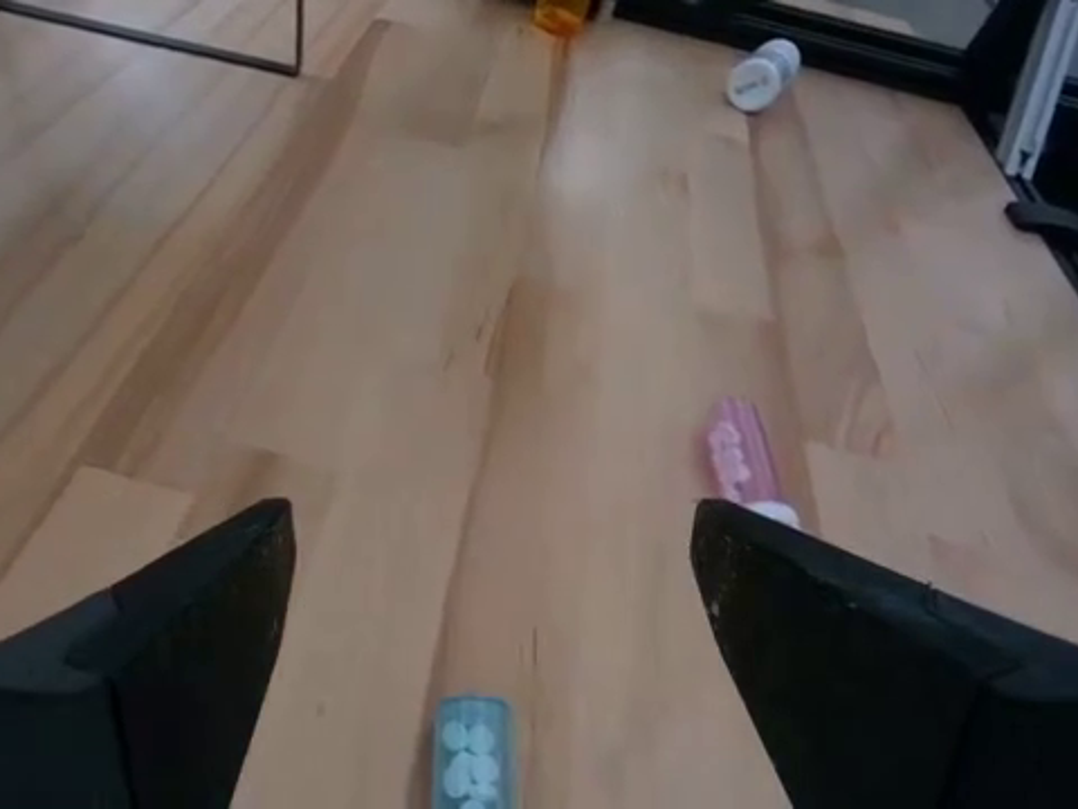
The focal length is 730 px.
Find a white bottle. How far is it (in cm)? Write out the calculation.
Location: (762, 75)
Edges: (733, 105), (794, 44)
Apparent size = √((794 − 733)² + (105 − 44)²) = 86 px
Actual size ≈ 6.5 cm
Depth = focal length × actual size ÷ apparent size = 730 × 6.5 ÷ 86 = 55.2 cm
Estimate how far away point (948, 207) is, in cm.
49.1
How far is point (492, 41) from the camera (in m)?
0.540
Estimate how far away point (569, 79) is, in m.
0.518
